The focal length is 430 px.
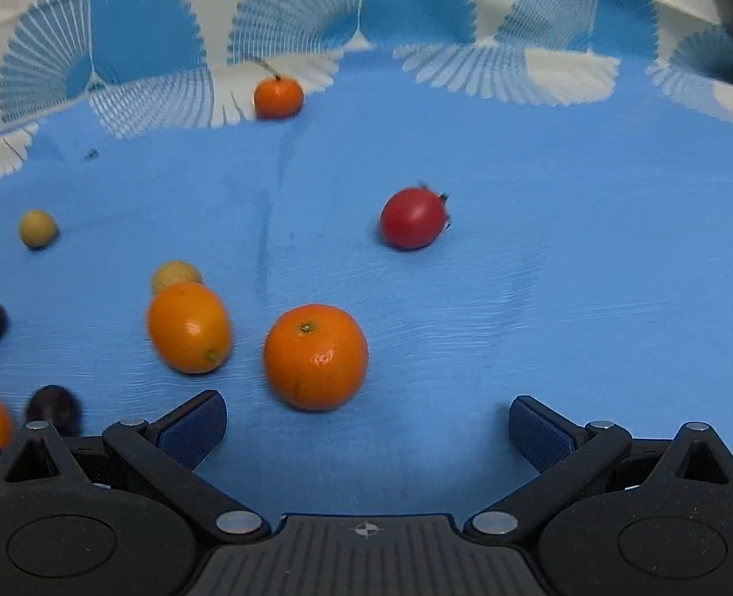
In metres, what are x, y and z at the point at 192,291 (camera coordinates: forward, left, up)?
(0.163, 0.069, 0.003)

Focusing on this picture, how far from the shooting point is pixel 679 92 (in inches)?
14.77

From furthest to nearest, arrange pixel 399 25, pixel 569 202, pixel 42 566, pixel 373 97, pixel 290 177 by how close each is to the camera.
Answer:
pixel 399 25, pixel 373 97, pixel 290 177, pixel 569 202, pixel 42 566

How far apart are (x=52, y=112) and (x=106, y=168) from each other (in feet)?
0.693

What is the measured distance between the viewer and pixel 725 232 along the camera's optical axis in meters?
0.216

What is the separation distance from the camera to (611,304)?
0.181 metres

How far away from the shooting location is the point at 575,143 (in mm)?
281

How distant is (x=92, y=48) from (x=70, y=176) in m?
0.194

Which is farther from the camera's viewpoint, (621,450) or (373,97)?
(373,97)

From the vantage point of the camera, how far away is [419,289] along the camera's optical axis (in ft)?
0.628

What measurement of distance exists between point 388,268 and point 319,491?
0.106 m

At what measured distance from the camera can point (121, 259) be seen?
214mm

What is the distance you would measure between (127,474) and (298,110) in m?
0.296

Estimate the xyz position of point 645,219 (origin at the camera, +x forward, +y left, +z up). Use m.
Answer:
(0.223, -0.169, 0.047)

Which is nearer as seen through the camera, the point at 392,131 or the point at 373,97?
the point at 392,131

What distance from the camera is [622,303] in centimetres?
18.1

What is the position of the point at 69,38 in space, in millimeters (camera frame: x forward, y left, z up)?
(329, 325, 283)

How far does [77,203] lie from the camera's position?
0.834 feet

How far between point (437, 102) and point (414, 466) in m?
0.282

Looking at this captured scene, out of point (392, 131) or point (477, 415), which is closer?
point (477, 415)

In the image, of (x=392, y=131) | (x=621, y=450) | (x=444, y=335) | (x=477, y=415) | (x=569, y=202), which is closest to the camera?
(x=621, y=450)

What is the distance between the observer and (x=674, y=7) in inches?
14.96

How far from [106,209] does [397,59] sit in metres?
0.292
